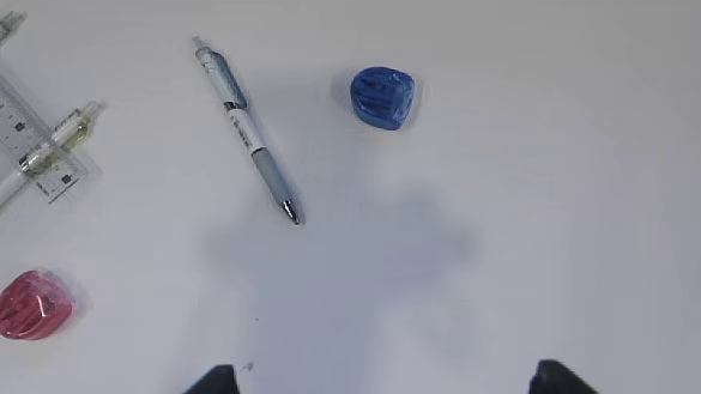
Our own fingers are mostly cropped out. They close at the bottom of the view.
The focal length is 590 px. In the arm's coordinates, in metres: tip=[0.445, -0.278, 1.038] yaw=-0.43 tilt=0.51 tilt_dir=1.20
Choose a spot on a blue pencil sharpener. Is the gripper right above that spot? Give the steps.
Blue pencil sharpener: at (381, 90)
Where the gripper would land: (387, 329)
Offset right in the picture ≈ -0.003 m
Offset up in the picture ≈ 0.157 m
Picture right, in the arm's axes = (cos(yaw), sin(yaw)) = (cos(-0.43), sin(-0.43)) = (0.909, -0.417)
Picture up, in the arm's axes = (-sin(yaw), cos(yaw)) = (0.417, 0.909)
Move = offset right × picture right + offset up × picture up = -0.003 × (0.909, -0.417) + 0.157 × (0.417, 0.909) = (0.063, 0.144) m
New position = tip + move = (0.445, -0.278) + (0.063, 0.144) = (0.508, -0.134) m
Distance to move = √(0.063² + 0.144²) = 0.157 m
Lined up (within 0.02 m)? 0.157 ≥ 0.02, so no
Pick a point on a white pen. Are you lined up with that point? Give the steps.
White pen: at (213, 64)
Where the gripper would land: (387, 329)
Offset right in the picture ≈ -0.115 m
Offset up in the picture ≈ 0.179 m
Picture right, in the arm's axes = (cos(yaw), sin(yaw)) = (cos(-0.43), sin(-0.43)) = (0.909, -0.417)
Picture up, in the arm's axes = (-sin(yaw), cos(yaw)) = (0.417, 0.909)
Move = offset right × picture right + offset up × picture up = -0.115 × (0.909, -0.417) + 0.179 × (0.417, 0.909) = (-0.030, 0.211) m
New position = tip + move = (0.445, -0.278) + (-0.030, 0.211) = (0.415, -0.067) m
Distance to move = √((-0.030)² + 0.211²) = 0.213 m
Lined up (within 0.02 m)? 0.213 ≥ 0.02, so no
